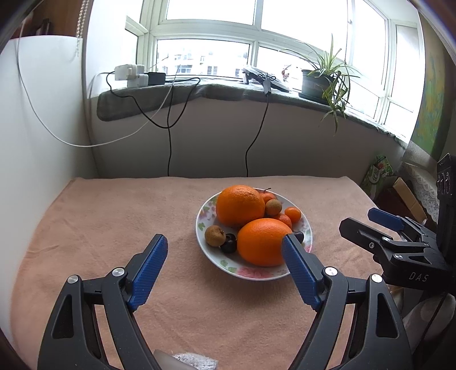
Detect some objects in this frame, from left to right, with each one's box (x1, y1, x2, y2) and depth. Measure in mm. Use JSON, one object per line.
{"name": "white power adapter", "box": [115, 64, 148, 87], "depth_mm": 369}
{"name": "black power adapter", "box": [147, 72, 166, 86], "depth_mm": 408}
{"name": "white floral plate", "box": [196, 192, 313, 281], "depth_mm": 209}
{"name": "brown kiwi", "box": [205, 225, 226, 247], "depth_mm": 213}
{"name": "orange fruit", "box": [216, 185, 265, 227], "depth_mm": 232}
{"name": "black plum", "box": [220, 233, 237, 254], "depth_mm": 224}
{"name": "orange fruit", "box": [237, 218, 292, 267], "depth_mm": 195}
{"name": "orange fruit", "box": [260, 190, 277, 204], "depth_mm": 279}
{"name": "brown kiwi", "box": [265, 199, 282, 216], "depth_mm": 252}
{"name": "orange fruit", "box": [272, 213, 292, 229], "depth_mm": 250}
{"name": "orange fruit", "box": [284, 207, 302, 223], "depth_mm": 263}
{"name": "green potted plant", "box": [293, 34, 356, 132], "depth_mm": 399}

